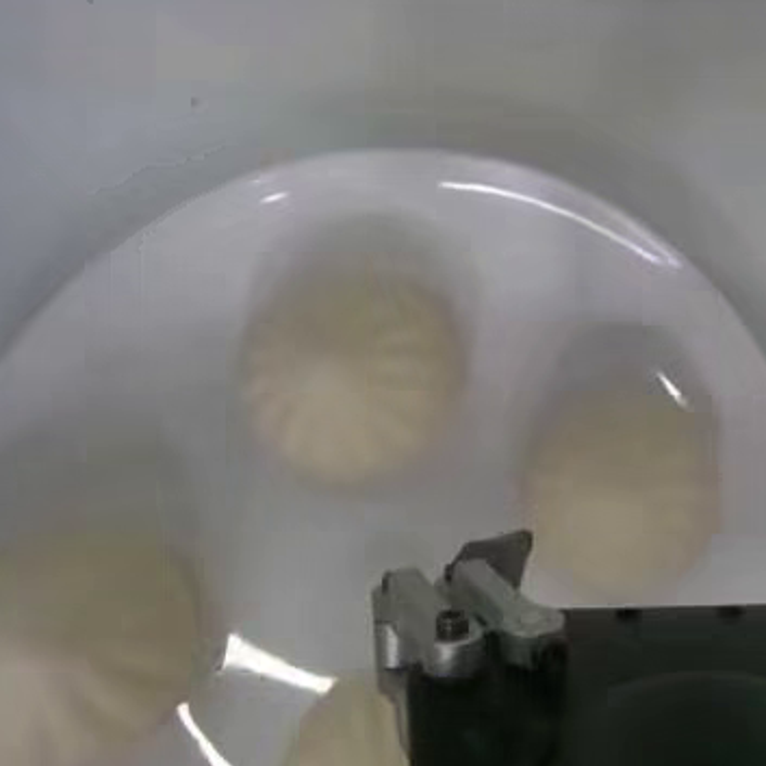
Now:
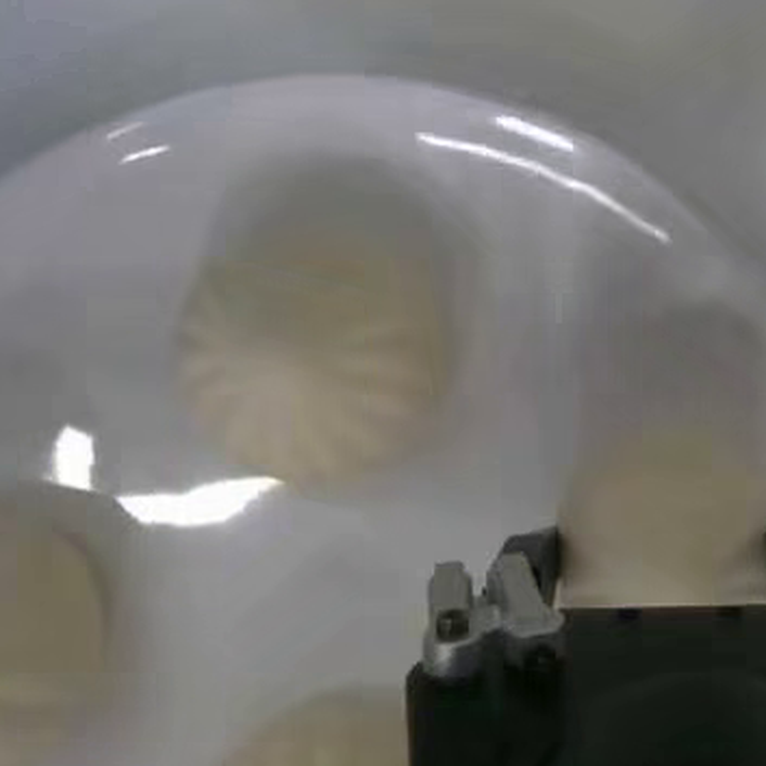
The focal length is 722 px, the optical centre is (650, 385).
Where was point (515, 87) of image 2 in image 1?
[489, 134]
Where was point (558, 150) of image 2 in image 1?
[534, 174]
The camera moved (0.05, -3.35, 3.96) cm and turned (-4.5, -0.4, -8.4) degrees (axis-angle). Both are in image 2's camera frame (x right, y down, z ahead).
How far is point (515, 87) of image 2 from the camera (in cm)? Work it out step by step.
In image 1: (489, 134)
Lens distortion: small
With the camera's turn undone = (489, 134) rotated by (4.5, 0.4, 8.4) degrees = (533, 48)
Parallax in y = 48 - 87 = -39 px
Pixels from centre = 48 - 385 = -337 px
Depth = (focal length * move down - pixels from centre * move ahead) / parallax = (722 * (-3.35) - (-337) * 3.96) / (-39) = (-2418.7 - (-1334.52)) / (-39) = -1084.18 / (-39) = 27.8 cm
